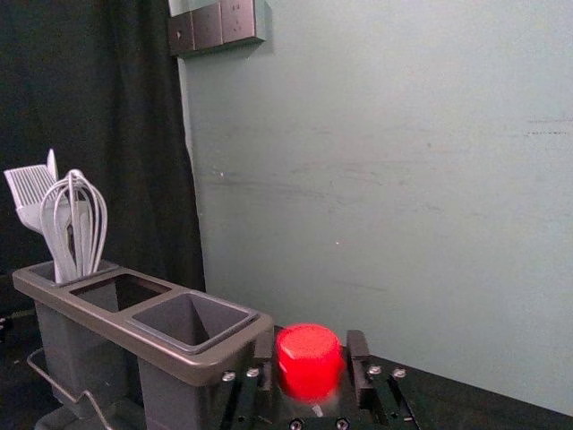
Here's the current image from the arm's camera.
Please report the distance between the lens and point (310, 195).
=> 78.5 cm
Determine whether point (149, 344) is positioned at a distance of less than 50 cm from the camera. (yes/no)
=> yes
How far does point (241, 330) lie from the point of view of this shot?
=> 19.8 cm
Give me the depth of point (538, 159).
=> 55.2 cm
